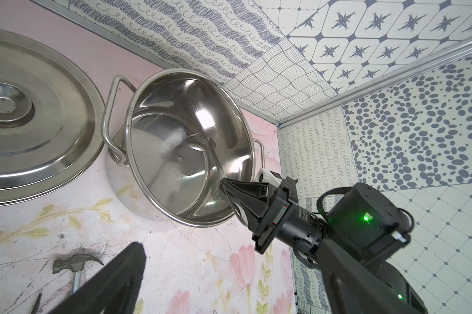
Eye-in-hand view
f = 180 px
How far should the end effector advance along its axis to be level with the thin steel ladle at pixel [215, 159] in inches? about 14.4 in
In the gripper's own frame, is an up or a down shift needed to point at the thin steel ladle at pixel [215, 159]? down
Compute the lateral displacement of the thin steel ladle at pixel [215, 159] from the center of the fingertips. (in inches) left by 1.7 in
